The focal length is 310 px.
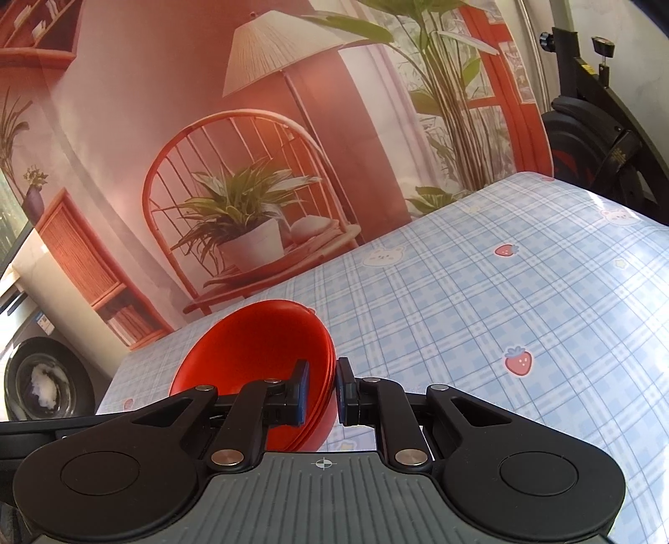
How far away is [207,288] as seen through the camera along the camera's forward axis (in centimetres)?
71.9

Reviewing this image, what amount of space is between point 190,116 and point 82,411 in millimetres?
1325

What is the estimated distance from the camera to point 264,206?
24.24 inches

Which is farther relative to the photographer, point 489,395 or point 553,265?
point 553,265

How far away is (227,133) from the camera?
0.52 meters

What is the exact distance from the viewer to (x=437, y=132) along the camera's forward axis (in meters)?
0.55

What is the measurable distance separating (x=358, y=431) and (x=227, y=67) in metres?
0.60

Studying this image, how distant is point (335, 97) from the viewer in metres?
0.50

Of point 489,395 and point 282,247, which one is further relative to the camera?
point 282,247

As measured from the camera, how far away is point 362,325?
35.4 centimetres

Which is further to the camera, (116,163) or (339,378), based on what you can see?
(116,163)

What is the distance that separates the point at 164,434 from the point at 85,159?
733 mm

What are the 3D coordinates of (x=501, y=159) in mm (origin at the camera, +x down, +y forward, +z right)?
(-294, 565, 401)

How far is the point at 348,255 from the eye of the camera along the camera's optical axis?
1.676 feet

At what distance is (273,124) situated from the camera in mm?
524

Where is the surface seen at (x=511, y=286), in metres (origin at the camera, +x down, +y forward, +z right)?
(-0.006, 0.285, 0.199)

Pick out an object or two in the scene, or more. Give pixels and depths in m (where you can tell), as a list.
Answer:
- tablecloth (502, 301): 0.278 m
- washing machine (42, 385)

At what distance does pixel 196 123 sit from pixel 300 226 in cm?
30.6
